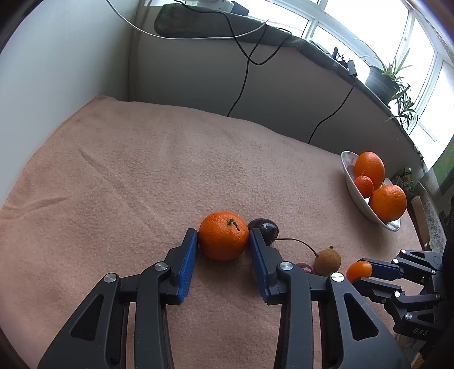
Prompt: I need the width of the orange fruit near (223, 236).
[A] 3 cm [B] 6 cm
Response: A

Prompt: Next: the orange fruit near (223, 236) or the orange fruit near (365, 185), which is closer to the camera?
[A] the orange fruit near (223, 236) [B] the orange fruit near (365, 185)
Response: A

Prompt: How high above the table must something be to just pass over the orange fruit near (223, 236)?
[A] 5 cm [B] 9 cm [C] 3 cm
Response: C

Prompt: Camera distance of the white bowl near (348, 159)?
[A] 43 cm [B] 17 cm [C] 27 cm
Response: C

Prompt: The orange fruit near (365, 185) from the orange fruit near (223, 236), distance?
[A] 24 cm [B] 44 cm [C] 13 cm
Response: A

